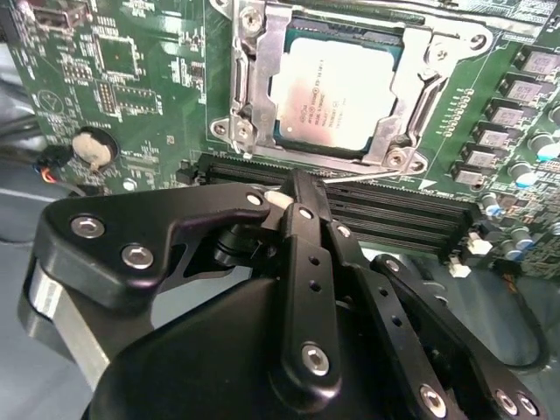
the cpu at pixel (x=337, y=92) distance to camera:
13.8 cm
the metal socket bracket at pixel (x=255, y=61) camera depth:
13.6 cm
the spot at pixel (x=414, y=35) z distance from camera:
12.2 cm
the spot at pixel (x=161, y=72) camera range:
15.1 cm
the spot at pixel (x=79, y=127) range from camera:
17.7 cm
distance camera to the spot at pixel (x=338, y=136):
15.1 cm
proximity winner the spot at pixel (x=488, y=401) vs the spot at pixel (x=365, y=129):
the spot at pixel (x=488, y=401)
